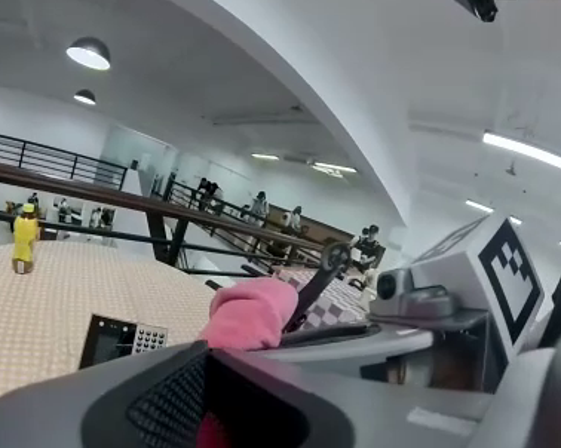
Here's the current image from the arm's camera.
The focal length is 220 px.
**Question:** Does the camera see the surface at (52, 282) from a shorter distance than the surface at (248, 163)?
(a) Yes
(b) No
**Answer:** (a)

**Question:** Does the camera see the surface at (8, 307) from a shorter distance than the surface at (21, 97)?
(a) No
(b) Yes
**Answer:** (b)

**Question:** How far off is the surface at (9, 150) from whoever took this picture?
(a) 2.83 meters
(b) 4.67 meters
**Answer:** (a)

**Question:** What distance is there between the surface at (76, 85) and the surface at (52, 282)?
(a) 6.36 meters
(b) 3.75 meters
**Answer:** (a)

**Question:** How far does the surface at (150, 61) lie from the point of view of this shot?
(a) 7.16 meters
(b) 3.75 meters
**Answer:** (b)

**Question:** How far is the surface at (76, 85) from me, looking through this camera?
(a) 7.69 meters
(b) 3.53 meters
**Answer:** (b)

